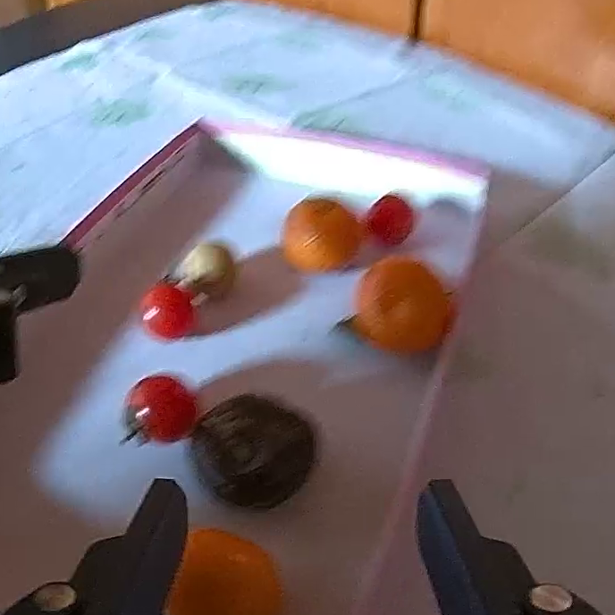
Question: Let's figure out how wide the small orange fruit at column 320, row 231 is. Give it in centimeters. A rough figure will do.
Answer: My estimate is 4 cm.

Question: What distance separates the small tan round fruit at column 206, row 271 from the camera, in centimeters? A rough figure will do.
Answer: Approximately 25 cm.

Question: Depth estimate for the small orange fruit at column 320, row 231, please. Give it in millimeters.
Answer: 249 mm.

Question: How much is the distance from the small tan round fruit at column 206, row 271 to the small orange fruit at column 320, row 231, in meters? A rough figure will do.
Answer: approx 0.06 m

